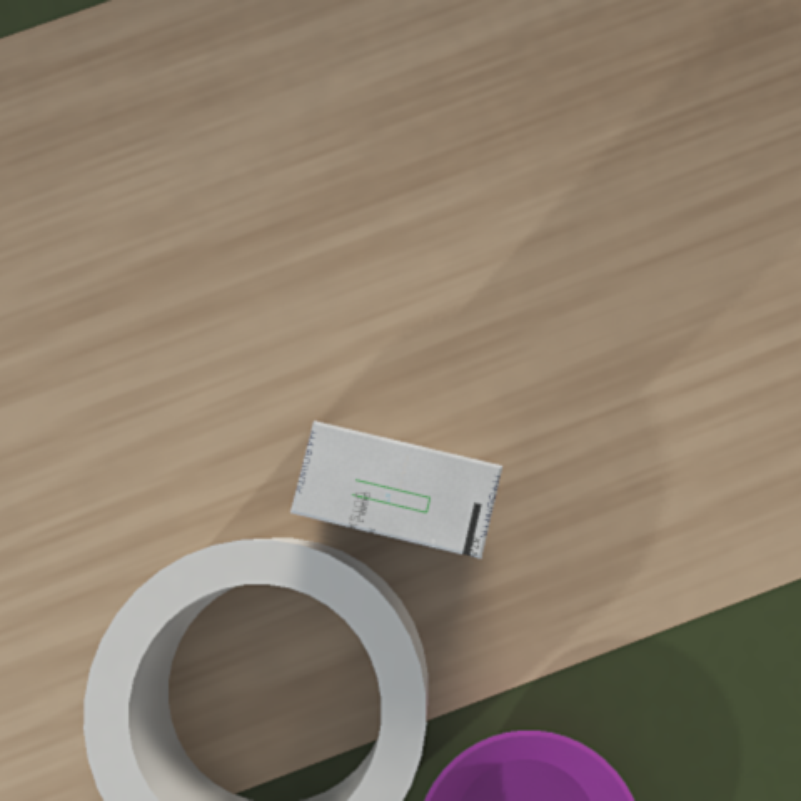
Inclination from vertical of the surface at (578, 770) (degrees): 37
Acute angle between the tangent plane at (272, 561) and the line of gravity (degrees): 90
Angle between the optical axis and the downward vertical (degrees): 7
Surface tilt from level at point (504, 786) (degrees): 0
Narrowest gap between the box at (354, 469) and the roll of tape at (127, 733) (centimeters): 1
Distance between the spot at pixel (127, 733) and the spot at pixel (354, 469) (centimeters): 11
